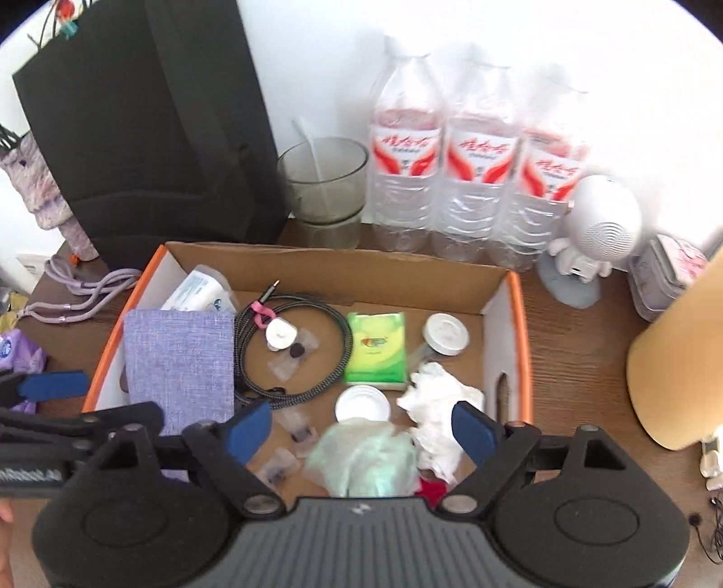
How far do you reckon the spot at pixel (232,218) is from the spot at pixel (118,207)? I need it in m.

about 0.152 m

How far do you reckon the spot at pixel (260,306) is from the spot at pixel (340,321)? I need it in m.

about 0.077 m

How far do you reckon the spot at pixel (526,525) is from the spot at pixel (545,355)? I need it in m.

about 0.285 m

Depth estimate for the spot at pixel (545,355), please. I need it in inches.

about 11.4 in

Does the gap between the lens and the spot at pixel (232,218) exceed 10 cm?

yes

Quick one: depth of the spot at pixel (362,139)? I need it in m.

about 0.298 m

